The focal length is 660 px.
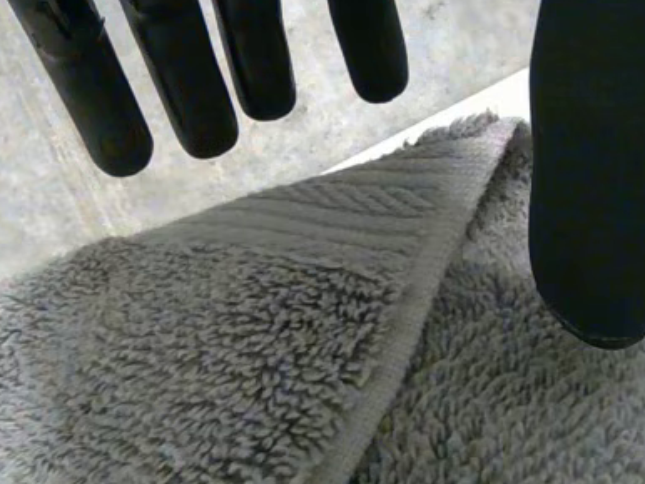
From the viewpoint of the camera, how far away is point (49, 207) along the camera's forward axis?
0.55 m

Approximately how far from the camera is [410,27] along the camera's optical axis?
0.70m

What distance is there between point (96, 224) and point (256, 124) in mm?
174

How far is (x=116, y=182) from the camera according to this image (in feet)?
1.86

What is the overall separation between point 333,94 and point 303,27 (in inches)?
2.83

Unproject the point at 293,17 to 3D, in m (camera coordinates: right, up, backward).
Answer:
(-0.028, 0.220, -0.635)

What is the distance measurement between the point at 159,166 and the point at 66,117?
8.6 cm

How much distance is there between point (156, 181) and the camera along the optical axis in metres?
0.58

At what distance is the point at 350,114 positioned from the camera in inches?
26.61

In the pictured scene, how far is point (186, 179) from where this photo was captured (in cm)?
59.8

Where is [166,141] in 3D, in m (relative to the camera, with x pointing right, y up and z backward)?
(-0.139, 0.090, -0.586)

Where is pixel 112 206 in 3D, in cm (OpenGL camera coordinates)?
(-18.0, 3.1, -56.9)

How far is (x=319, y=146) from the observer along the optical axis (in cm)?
66.1

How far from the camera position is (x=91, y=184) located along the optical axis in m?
0.56

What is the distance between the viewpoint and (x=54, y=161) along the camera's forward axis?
544 mm

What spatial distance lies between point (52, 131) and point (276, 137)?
20.2 centimetres
